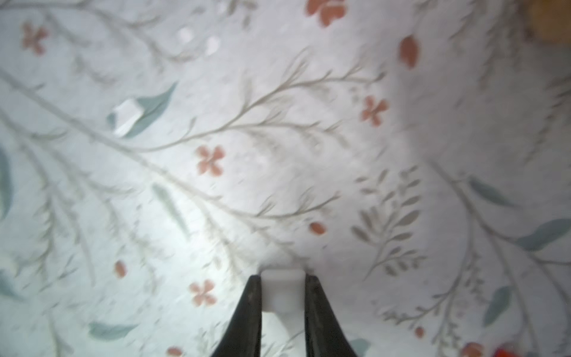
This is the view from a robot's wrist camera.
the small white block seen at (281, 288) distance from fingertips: 0.2 cm
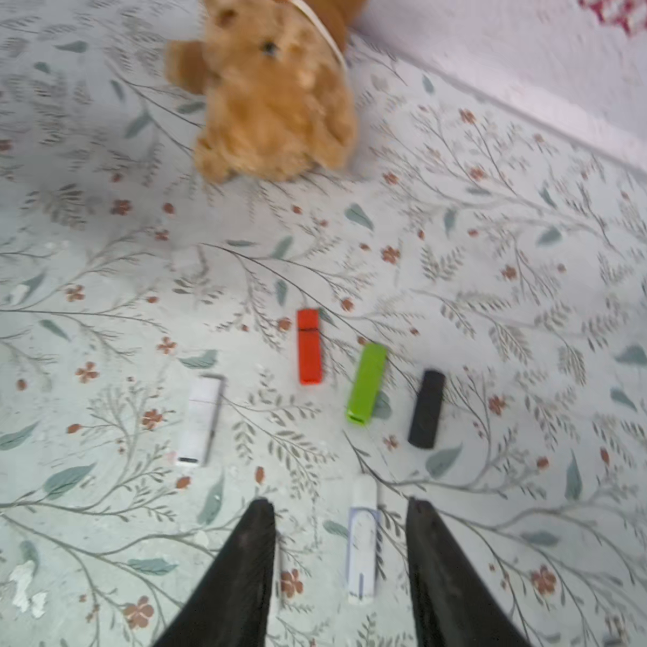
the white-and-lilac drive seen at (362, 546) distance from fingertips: 15.7 cm
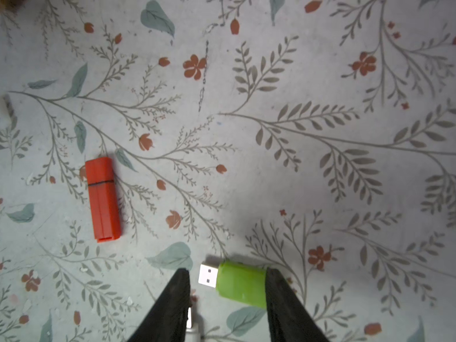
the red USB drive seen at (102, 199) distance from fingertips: 10.4 cm
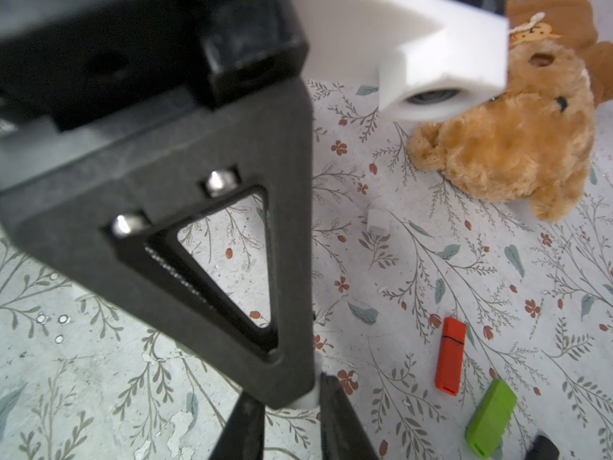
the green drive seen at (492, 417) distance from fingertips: 21.2 cm
